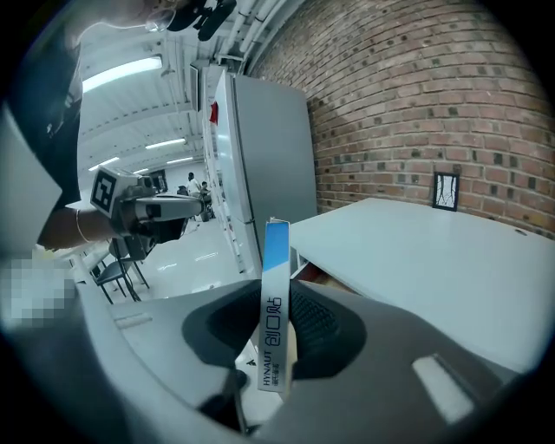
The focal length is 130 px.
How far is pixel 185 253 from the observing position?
1.93 m

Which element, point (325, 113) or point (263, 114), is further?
point (325, 113)

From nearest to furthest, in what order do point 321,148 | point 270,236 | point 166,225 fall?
point 270,236, point 166,225, point 321,148

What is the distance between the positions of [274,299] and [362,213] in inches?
18.21

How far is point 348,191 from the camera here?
759 millimetres

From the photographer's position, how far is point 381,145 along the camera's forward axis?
50.8 cm

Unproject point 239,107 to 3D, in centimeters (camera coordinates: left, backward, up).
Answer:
(19.3, -53.5, 55.3)

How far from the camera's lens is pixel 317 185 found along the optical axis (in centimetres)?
97.2

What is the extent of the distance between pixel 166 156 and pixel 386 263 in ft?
19.21

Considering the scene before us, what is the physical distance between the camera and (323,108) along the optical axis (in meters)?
0.71

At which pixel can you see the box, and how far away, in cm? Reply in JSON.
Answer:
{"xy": [276, 312], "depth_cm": 9.3}

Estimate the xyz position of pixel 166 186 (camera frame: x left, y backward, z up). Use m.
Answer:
(4.038, -3.825, 1.135)

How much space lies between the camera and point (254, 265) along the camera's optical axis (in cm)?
78.0

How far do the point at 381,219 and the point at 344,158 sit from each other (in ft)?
1.71

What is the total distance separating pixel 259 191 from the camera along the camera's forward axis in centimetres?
69.4

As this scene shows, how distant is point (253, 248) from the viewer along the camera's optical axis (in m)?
0.74

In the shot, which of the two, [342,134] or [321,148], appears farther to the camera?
[321,148]

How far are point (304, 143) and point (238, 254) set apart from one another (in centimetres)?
118.9
